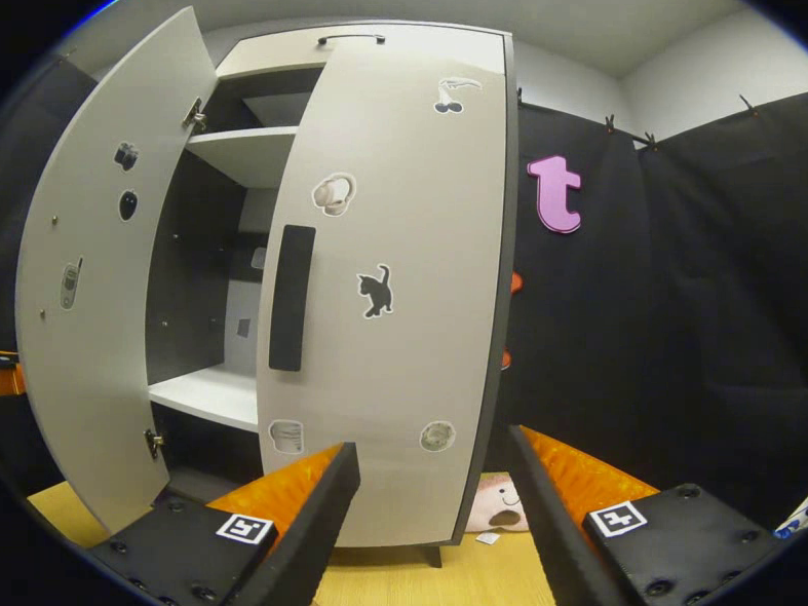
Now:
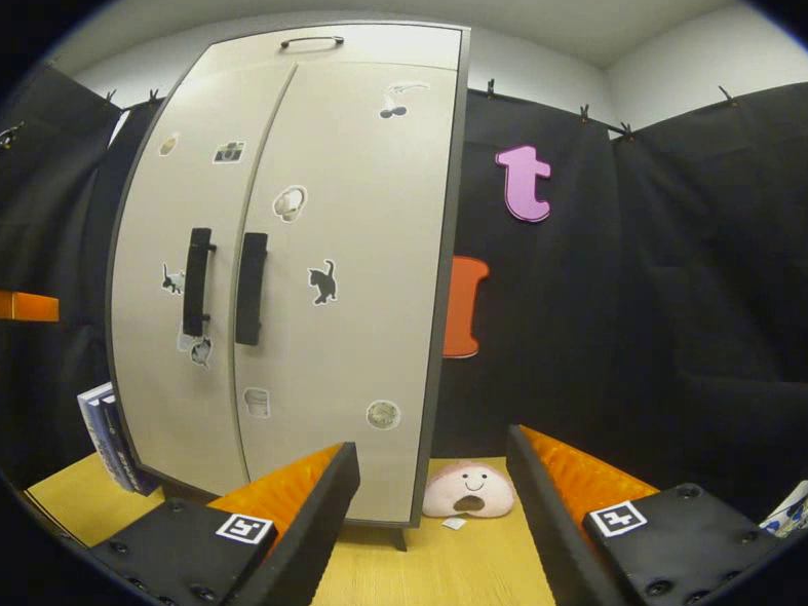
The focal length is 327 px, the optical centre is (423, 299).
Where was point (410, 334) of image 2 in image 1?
[470, 347]
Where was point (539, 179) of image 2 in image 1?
[570, 190]
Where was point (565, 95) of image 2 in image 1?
[587, 104]
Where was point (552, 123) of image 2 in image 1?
[580, 133]
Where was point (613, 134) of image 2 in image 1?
[638, 144]
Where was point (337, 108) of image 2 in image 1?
[386, 103]
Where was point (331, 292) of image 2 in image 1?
[385, 302]
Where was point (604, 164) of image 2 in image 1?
[631, 175]
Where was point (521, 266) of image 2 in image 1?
[553, 278]
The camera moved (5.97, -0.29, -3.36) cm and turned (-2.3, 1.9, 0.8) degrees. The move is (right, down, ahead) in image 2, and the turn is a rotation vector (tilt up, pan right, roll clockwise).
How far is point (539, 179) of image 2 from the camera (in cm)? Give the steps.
In image 1: (570, 190)
Lens distortion: too large to triangulate
Estimated depth ≈ 97.8 cm
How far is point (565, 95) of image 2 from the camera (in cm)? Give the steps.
In image 1: (587, 104)
Lens distortion: too large to triangulate
Estimated depth ≈ 150.1 cm
